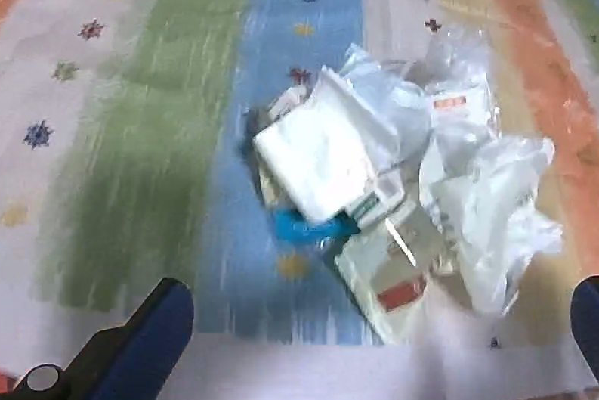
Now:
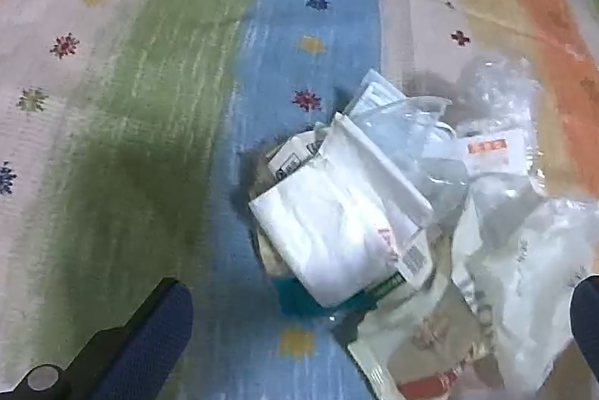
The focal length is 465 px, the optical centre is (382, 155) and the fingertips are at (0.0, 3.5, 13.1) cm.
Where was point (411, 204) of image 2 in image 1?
[384, 136]
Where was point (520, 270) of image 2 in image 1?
[475, 191]
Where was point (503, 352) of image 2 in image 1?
[466, 264]
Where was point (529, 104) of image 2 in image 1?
[486, 69]
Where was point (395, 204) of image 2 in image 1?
[371, 137]
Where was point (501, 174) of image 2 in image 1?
[462, 124]
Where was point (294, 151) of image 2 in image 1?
[289, 99]
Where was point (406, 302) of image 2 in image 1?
[381, 222]
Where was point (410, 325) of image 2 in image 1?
[385, 240]
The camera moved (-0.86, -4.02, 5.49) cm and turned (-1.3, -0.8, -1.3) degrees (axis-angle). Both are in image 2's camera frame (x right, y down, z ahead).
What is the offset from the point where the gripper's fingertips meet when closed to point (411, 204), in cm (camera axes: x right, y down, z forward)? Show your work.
In image 1: (384, 136)
Lens distortion: small
Corrected for the turn = (384, 136) rotated by (1.3, 0.8, 1.3) degrees = (391, 126)
Shift in y = 126 - 204 = -78 px
Pixels from centre = 126 - 155 = -29 px
Depth = (focal length · move down - pixels from centre · move ahead) / shift = (465 · (-4.02) - (-29) · 5.49) / (-78) = (-1869.3 - (-159.21)) / (-78) = -1710.09 / (-78) = 21.9 cm
Right of the camera = (x - centre x) · depth / focal length = (411 - 382) · 21.9 / 465 = 1.4 cm
Down from the camera = (y - centre y) · depth / focal length = (204 - 155) · 21.9 / 465 = 2.3 cm
From the fingertips = (right, down, depth) - fingertips = (1.4, 2.3, 21.9) - (0.0, 3.5, 13.1) = (1.4, -1.2, 8.8) cm
Between the fingers? no
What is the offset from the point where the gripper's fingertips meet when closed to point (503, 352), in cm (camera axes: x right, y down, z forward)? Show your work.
In image 1: (466, 264)
Lens distortion: too large to triangulate
Depth by eye ≈ 22.0 cm
Right of the camera ≈ 6.3 cm
Down from the camera ≈ 10.2 cm
From the fingertips = (right, down, depth) - fingertips = (6.3, 10.2, 22.0) - (0.0, 3.5, 13.1) = (6.3, 6.7, 8.9) cm
Between the fingers? no
